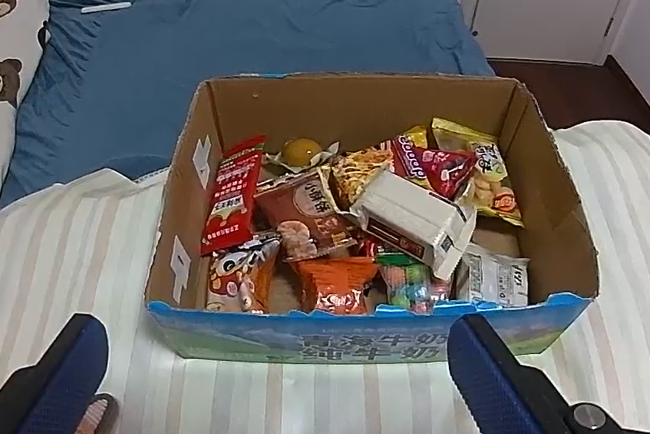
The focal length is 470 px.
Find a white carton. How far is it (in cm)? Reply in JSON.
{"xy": [414, 217], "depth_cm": 37.2}
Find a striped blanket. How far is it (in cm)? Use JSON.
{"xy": [349, 432], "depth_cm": 33.4}
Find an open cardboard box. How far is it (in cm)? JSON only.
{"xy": [556, 179], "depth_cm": 35.5}
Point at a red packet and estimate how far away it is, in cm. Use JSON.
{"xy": [230, 198], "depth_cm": 45.4}
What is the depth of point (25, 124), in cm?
109.7
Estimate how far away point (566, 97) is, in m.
1.781
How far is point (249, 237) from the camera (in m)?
0.414
